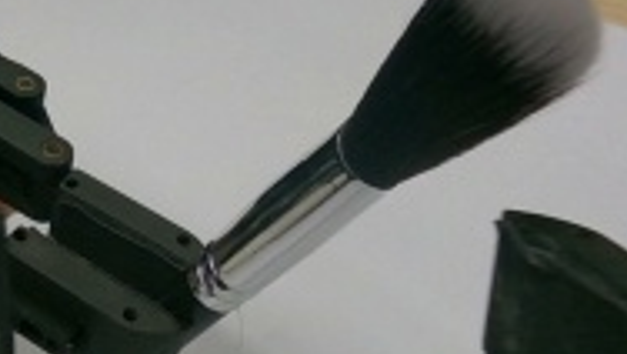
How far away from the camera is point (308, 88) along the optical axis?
1.272ft

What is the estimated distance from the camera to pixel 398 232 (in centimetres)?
29.7

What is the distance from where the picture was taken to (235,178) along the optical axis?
0.329 meters

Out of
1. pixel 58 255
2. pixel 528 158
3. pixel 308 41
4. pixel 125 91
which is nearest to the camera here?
pixel 58 255

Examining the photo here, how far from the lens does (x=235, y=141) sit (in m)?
0.352

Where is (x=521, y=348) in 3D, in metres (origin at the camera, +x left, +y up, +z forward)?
(-0.024, -0.020, 0.090)

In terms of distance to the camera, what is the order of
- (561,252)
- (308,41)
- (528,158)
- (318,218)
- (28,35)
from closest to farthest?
(561,252)
(318,218)
(528,158)
(308,41)
(28,35)

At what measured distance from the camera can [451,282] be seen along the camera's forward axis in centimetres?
27.4

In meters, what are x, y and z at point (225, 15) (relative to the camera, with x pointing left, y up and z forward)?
(0.057, 0.103, 0.465)

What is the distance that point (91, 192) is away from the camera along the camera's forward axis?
0.149 m

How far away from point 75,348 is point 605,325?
9.8 cm

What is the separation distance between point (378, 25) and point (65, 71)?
187 mm

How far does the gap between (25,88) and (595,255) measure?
0.130 metres

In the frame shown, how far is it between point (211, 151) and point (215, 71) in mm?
79

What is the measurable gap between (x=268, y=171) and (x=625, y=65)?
0.188 m

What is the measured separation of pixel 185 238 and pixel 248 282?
2.7 cm

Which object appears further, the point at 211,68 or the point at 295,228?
the point at 211,68

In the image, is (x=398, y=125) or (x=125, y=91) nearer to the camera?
(x=398, y=125)

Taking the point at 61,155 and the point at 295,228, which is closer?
the point at 295,228

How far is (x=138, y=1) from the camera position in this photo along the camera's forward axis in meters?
0.493

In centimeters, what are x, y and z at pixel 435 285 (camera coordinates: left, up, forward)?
(-4.3, -4.0, 27.3)

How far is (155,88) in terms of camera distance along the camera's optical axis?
397 mm

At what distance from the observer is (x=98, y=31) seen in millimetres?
459
